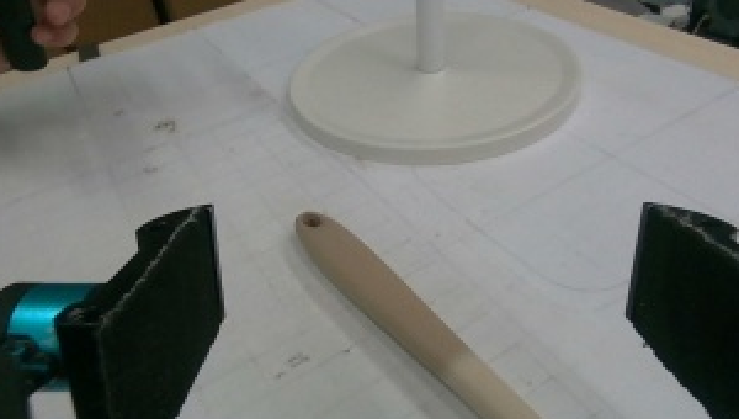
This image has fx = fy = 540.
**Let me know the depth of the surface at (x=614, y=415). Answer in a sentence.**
From the viewpoint of this photo, the surface at (x=614, y=415) is 19.0 cm away.

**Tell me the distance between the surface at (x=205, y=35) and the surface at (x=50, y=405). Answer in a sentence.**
The distance of the surface at (x=205, y=35) from the surface at (x=50, y=405) is about 39.2 cm.

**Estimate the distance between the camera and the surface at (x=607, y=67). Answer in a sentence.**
The camera is separated from the surface at (x=607, y=67) by 38.7 cm.

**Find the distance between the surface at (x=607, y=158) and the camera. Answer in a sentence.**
In camera coordinates, the surface at (x=607, y=158) has a depth of 30.5 cm.

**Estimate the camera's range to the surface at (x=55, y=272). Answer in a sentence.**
The depth at the surface at (x=55, y=272) is 28.1 cm.

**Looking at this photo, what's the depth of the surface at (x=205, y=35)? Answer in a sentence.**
From the lens, the surface at (x=205, y=35) is about 52.0 cm away.

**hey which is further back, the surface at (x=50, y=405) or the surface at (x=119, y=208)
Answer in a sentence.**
Of the surface at (x=50, y=405) and the surface at (x=119, y=208), the more distant from the viewpoint is the surface at (x=119, y=208).

